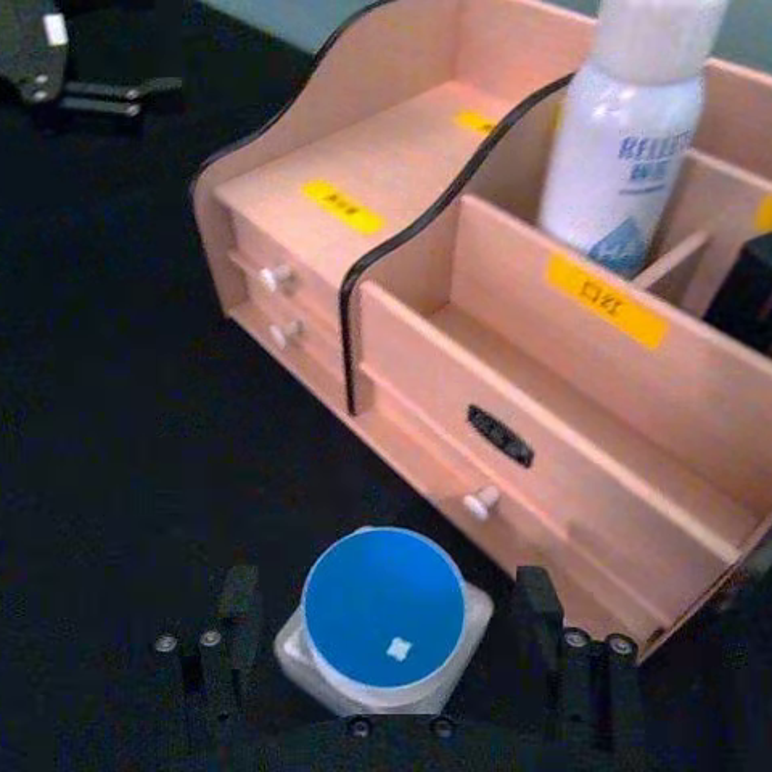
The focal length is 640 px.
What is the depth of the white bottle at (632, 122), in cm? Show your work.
Actual span ≈ 4.3 cm
Edge pixels: (567, 97), (690, 144)
Apparent span = sqrt((690 - 567)^2 + (144 - 97)^2) = 132 px
Depth = focal length * actual span / apparent span = 640 * 4.3 / 132 = 20.8 cm
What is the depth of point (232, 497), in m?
0.294
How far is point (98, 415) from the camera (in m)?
0.327
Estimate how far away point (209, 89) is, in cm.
56.0
